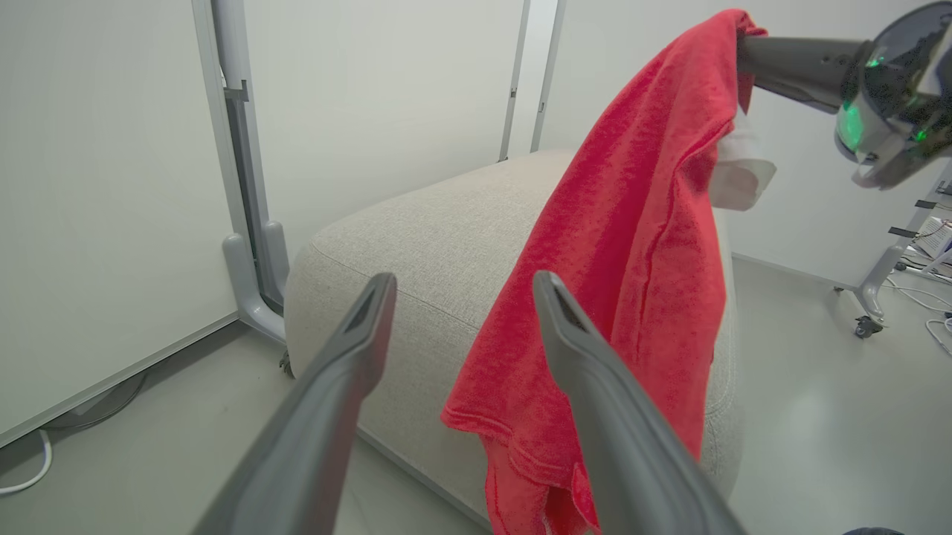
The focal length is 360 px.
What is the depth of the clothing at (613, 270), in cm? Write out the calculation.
Real span: about 11.1 cm
Opposite edges: (519, 255), (725, 289)
Span in pixels = sqrt((725 - 519)^2 + (289 - 255)^2) = 209 px
Depth = focal length * real span / span in pixels = 360 * 11.1 / 209 = 19.1 cm
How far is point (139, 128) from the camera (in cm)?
48.8
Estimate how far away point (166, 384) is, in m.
0.640
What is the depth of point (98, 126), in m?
0.447
